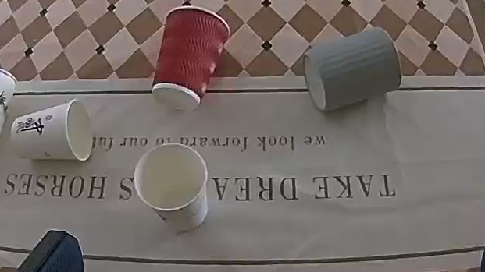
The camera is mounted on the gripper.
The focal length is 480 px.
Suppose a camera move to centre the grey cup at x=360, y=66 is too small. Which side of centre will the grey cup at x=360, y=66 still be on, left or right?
right
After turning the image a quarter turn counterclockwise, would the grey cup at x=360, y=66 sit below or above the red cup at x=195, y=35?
above
